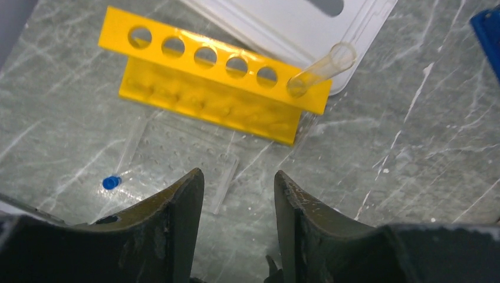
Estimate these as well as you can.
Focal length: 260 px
### how far sideways is the yellow tube rack at (201, 88) from the tool tip
I need it in centimetres. No need to be exact.
Left by 6cm

### How much left-right adjustment before the fingers are lined up with the small blue cap at (110, 182) in centimetres? No need to be exact.
Left by 13cm

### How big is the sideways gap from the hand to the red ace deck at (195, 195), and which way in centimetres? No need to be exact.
I'd need a view that shows the red ace deck, and this one doesn't.

